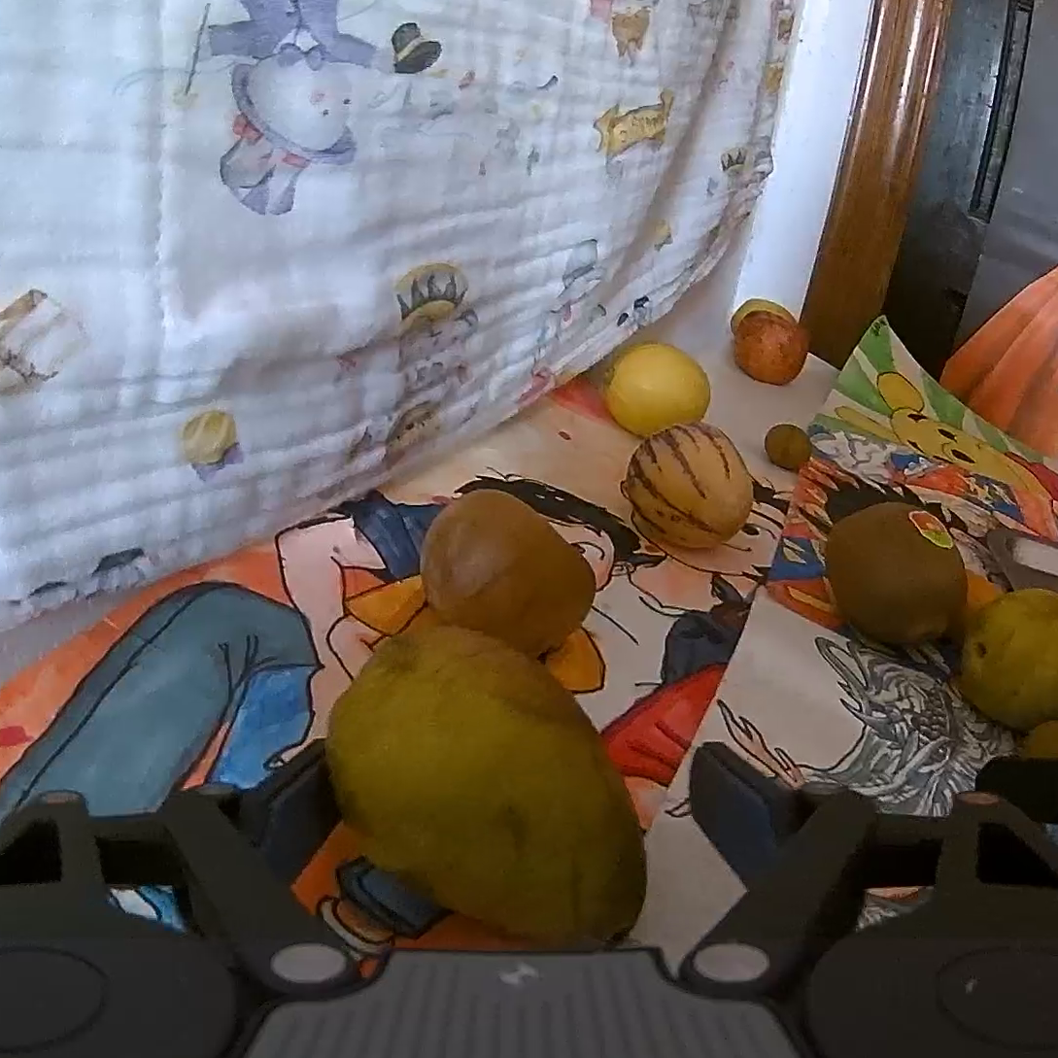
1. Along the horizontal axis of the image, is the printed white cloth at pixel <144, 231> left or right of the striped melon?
left
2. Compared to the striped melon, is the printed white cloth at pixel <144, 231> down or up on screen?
up
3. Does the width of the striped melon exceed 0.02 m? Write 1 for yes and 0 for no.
1
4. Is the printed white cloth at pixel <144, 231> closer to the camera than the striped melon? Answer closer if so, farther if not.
closer
